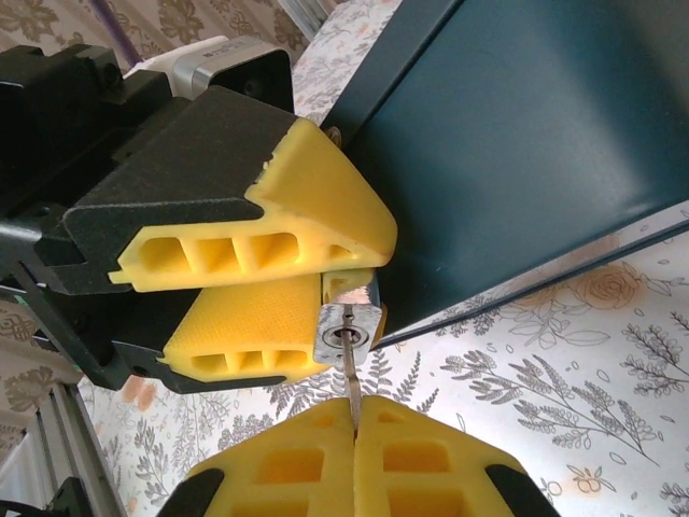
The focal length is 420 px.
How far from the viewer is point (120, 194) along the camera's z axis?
0.272 ft

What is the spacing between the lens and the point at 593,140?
3.01 inches

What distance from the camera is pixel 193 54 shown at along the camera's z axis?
0.15 metres

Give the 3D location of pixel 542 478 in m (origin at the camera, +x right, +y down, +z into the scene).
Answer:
(0.092, 0.104, 0.197)

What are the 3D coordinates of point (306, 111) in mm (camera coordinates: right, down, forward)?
(-55, -196, 560)

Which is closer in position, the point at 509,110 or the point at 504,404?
the point at 509,110

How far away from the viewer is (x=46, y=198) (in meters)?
0.09

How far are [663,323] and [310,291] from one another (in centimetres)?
17.8

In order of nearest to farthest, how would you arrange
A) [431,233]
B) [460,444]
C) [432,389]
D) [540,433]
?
[460,444], [431,233], [540,433], [432,389]

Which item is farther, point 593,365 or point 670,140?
point 593,365

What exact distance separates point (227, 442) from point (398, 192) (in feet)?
0.97

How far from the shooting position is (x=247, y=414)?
1.109 feet

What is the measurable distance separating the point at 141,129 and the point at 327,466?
3.79 inches

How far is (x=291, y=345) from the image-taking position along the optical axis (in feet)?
0.39

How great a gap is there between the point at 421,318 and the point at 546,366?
138 millimetres

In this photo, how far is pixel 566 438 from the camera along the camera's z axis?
199mm

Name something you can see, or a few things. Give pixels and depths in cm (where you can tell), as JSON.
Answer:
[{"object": "thin metal key", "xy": [353, 379]}, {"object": "small silvery padlock", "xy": [350, 329], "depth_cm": 10.9}]

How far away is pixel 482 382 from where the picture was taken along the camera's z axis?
0.24 metres
